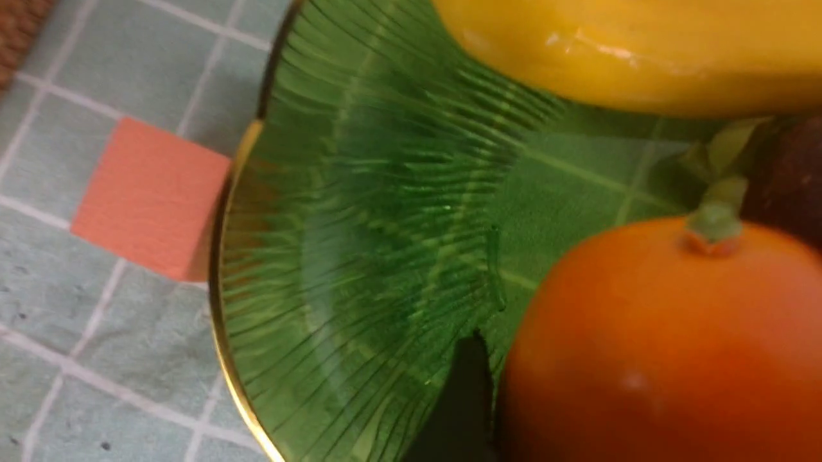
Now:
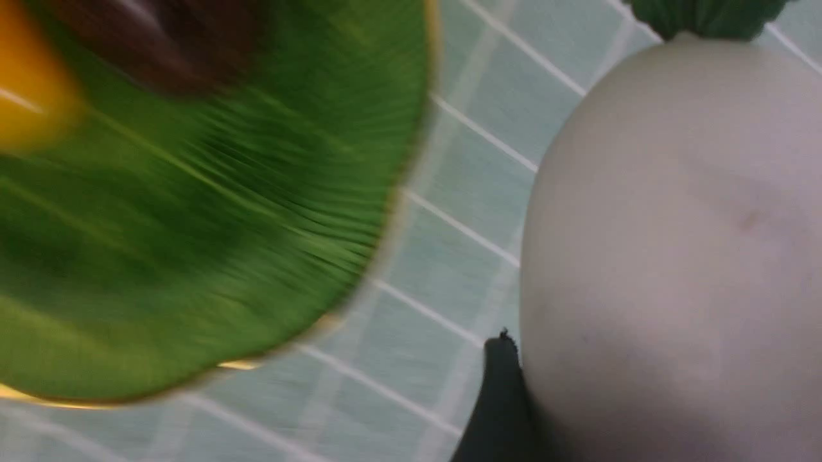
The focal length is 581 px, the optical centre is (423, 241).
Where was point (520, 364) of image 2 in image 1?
on the gripper
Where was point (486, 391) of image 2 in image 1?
on the gripper
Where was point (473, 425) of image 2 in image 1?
on the gripper
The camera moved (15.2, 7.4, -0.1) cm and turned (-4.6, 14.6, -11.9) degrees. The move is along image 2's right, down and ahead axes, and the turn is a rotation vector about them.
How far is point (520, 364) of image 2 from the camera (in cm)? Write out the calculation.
Same point in image 1: it moves with the camera, so can't triangulate
Depth by eye ≈ 10.2 cm
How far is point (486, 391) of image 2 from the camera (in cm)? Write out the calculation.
Same point in image 1: it moves with the camera, so can't triangulate
Depth by eye ≈ 9.3 cm
